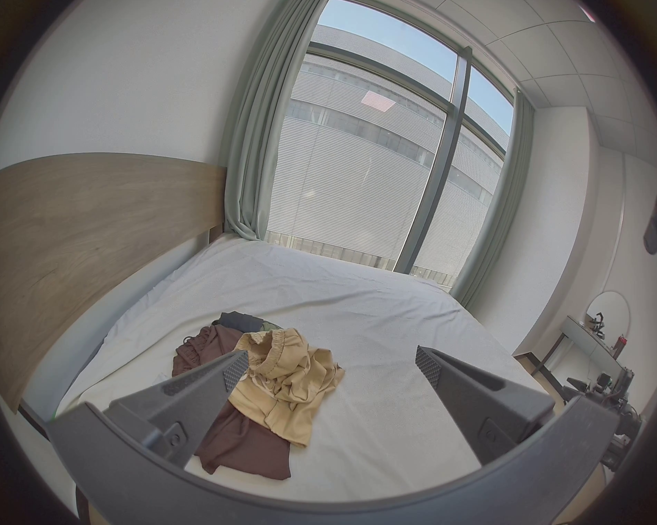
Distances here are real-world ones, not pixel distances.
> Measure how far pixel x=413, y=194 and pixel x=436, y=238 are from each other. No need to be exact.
0.5 meters
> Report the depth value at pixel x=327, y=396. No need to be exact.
0.4 meters
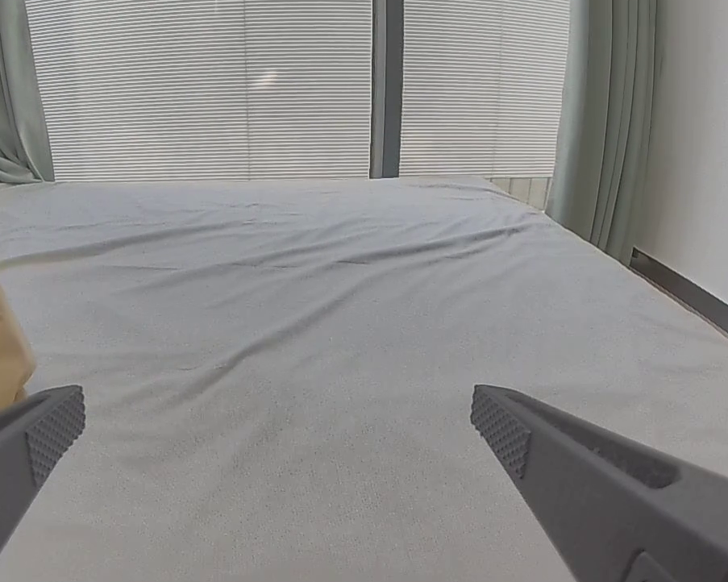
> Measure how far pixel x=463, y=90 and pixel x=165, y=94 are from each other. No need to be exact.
1.1 meters
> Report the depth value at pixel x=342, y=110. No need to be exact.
1.5 meters
